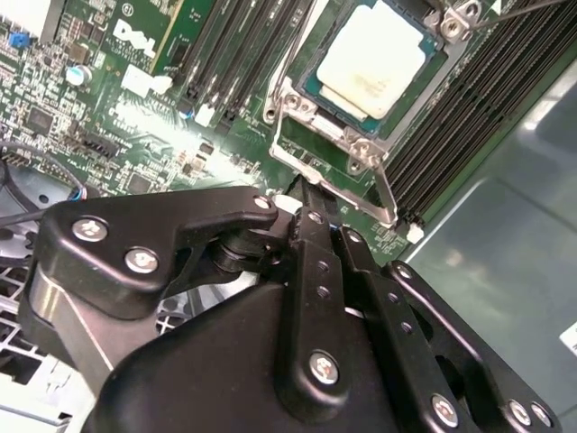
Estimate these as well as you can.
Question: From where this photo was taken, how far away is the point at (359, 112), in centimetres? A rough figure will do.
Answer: 18

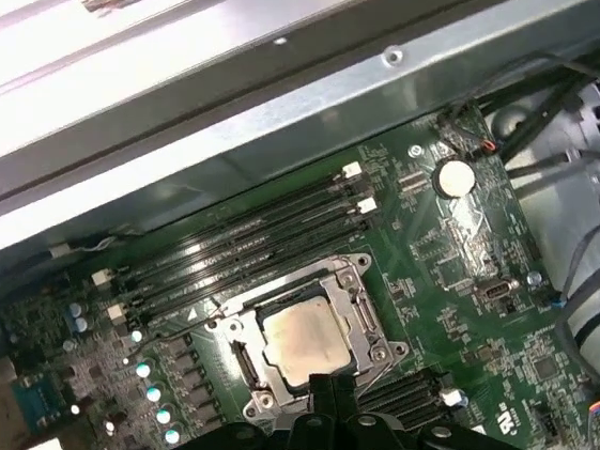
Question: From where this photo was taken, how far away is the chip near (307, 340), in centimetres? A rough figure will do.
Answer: 24

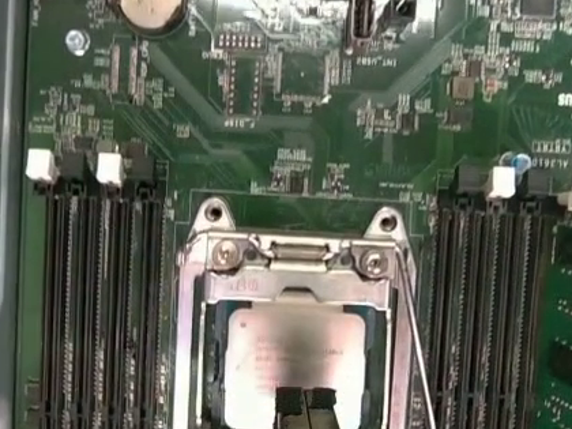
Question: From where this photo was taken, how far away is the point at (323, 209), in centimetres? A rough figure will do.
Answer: 17

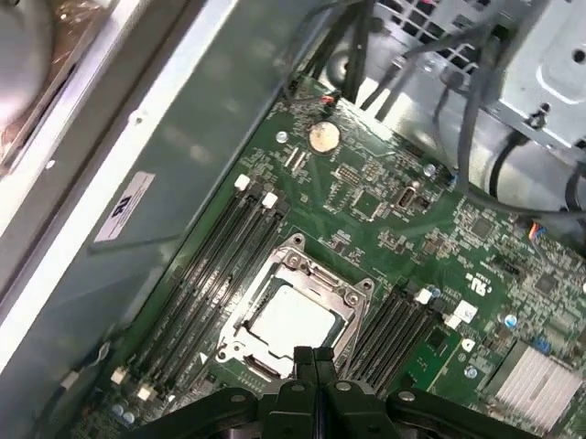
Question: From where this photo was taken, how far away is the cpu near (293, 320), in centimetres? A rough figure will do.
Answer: 24

